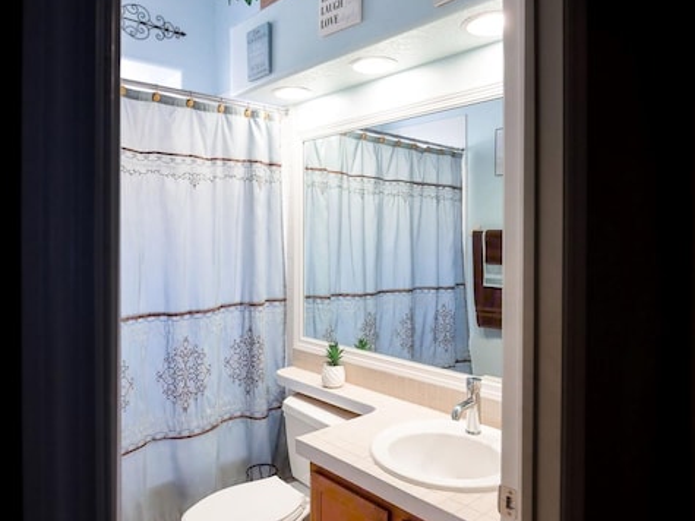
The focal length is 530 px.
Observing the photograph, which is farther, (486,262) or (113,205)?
(486,262)

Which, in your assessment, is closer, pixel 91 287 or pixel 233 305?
pixel 91 287

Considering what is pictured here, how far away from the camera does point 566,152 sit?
0.86 meters

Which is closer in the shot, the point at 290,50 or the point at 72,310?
the point at 72,310

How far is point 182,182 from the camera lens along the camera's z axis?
2.17m

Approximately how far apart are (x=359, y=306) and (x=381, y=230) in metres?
0.34

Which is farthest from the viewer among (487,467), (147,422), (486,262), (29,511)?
(147,422)

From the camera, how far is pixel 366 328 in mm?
2228

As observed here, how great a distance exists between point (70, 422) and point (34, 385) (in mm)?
43

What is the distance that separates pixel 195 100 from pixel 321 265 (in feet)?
2.90

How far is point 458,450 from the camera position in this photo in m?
1.57

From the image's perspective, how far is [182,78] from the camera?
270 cm

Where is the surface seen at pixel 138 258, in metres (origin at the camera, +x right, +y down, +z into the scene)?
(-0.82, -0.01, 2.07)

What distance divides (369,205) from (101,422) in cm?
185

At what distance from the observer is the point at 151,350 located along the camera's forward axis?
2.12 metres

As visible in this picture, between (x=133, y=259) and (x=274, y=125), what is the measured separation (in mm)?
887

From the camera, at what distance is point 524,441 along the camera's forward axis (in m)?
0.91

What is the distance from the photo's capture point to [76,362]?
45cm

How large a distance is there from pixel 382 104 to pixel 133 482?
178 centimetres

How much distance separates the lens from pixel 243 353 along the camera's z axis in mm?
2370

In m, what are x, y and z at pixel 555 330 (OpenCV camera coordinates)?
(0.34, 0.12, 0.87)

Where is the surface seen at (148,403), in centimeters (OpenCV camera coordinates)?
(-80, 57, 211)

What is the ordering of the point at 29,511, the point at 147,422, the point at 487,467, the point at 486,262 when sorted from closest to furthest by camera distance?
1. the point at 29,511
2. the point at 487,467
3. the point at 486,262
4. the point at 147,422
